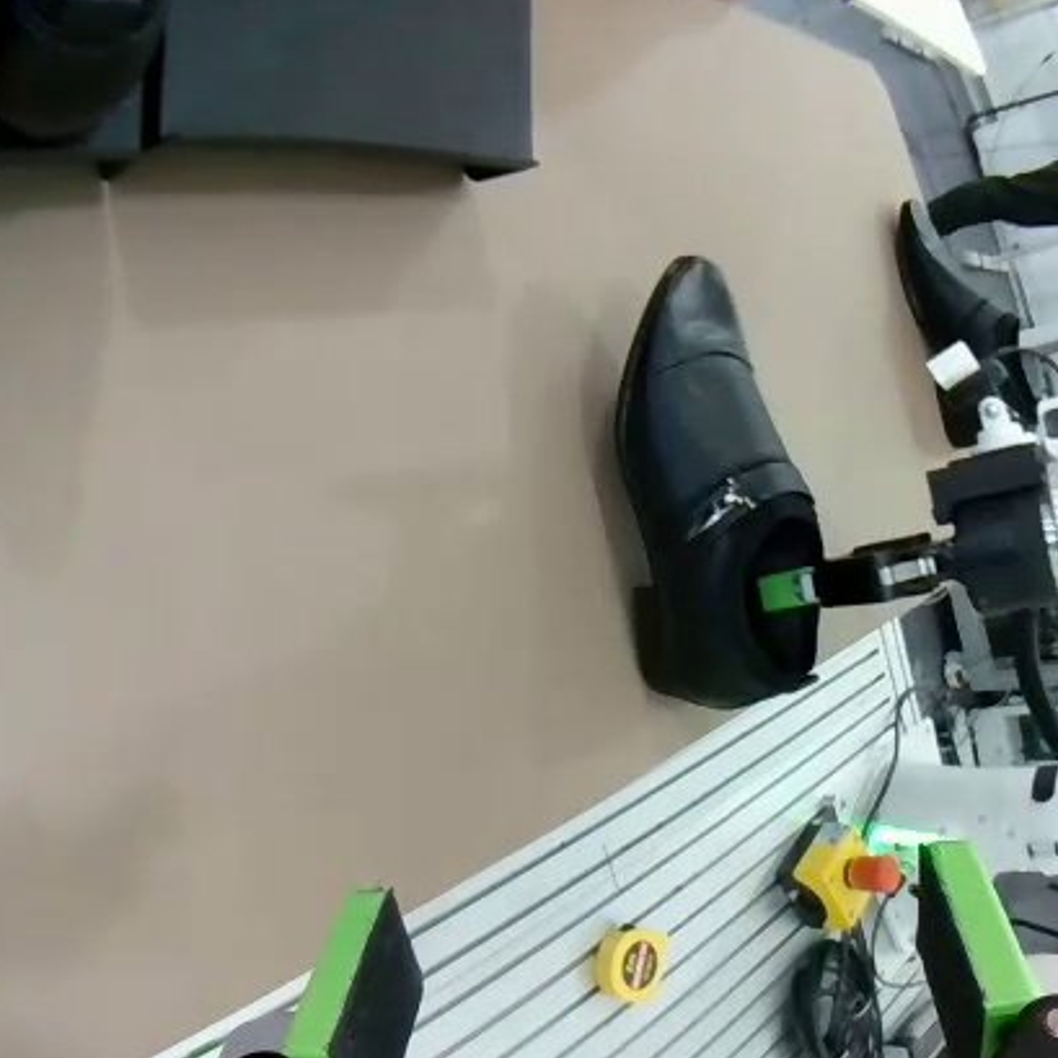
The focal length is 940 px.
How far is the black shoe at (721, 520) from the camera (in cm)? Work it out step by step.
Actual size ~ 26.7 cm
Opposite edges: (695, 260), (740, 706)
Apparent size = sqrt((740 - 695)**2 + (706 - 260)**2) = 448 px
Depth = focal length * actual size / apparent size = 940 * 26.7 / 448 = 56.0 cm
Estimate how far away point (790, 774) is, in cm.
91.0
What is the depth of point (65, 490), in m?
0.337
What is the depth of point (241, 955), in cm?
37.5
